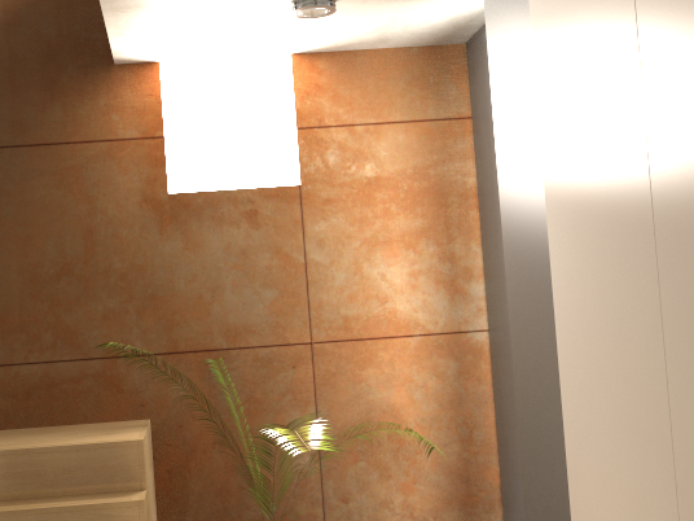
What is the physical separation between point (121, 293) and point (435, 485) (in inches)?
65.1

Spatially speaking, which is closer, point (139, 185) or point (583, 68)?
point (583, 68)

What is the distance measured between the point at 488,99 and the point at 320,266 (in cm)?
103

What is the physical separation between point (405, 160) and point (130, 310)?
4.67ft

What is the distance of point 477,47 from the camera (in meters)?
5.16

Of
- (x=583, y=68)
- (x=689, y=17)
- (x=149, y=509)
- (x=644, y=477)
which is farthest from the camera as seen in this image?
(x=149, y=509)

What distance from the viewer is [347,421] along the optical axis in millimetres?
5168

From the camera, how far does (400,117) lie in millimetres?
5291

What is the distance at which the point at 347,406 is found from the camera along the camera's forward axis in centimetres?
517

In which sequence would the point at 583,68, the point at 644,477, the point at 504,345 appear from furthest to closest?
the point at 504,345 → the point at 583,68 → the point at 644,477

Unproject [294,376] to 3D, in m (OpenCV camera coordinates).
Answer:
(-0.24, 0.52, 5.14)

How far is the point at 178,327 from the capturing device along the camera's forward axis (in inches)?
200

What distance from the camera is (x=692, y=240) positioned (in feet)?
8.85

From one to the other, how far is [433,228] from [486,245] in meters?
0.25

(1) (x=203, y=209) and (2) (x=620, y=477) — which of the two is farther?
(1) (x=203, y=209)

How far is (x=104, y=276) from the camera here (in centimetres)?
505

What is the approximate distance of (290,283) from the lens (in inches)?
203

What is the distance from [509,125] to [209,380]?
5.74ft

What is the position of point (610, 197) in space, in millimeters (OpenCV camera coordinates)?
(699, -167, 3161)

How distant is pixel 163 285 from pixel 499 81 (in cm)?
172

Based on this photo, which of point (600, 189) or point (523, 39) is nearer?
point (600, 189)

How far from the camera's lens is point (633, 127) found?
298 cm

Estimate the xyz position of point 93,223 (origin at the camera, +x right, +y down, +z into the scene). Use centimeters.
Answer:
(-113, -17, 506)
